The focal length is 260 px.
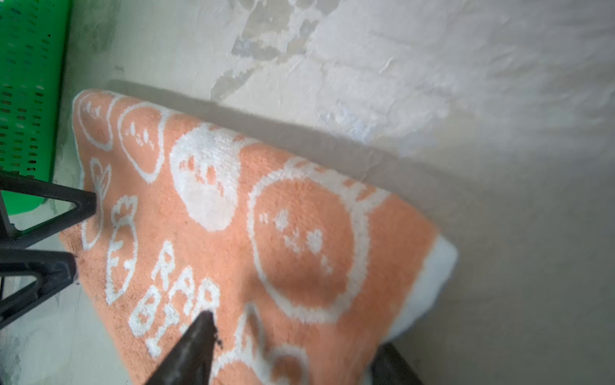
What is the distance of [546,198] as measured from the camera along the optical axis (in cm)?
8.1

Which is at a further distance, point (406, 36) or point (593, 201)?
point (406, 36)

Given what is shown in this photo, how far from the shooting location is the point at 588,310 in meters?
0.077

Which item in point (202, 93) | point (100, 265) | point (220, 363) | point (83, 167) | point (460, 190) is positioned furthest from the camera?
point (83, 167)

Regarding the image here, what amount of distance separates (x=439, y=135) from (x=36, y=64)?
1.192 feet

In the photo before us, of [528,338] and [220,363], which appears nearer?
[528,338]

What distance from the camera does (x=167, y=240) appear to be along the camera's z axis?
147 mm

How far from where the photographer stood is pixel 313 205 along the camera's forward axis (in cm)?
8.9

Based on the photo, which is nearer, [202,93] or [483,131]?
[483,131]

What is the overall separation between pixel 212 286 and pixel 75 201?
159mm

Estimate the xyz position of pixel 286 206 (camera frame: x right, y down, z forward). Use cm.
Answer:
(-0.8, 0.4, 9.4)

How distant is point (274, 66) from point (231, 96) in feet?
0.099

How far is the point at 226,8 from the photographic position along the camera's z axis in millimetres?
143

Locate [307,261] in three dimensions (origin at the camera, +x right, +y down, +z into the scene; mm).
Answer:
(-1, 22, 90)

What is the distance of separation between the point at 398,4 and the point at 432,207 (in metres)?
0.072

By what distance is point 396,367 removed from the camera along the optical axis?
7.2 centimetres

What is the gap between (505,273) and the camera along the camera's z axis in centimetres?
8.5

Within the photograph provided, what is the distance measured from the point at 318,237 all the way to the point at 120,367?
0.661ft

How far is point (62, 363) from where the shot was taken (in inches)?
9.26

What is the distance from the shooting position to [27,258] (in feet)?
0.374

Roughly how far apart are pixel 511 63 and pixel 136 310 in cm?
21.5

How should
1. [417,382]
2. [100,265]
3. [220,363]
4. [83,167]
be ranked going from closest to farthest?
[417,382]
[220,363]
[100,265]
[83,167]

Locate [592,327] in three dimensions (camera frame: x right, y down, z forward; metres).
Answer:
(0.073, 0.032, 0.077)
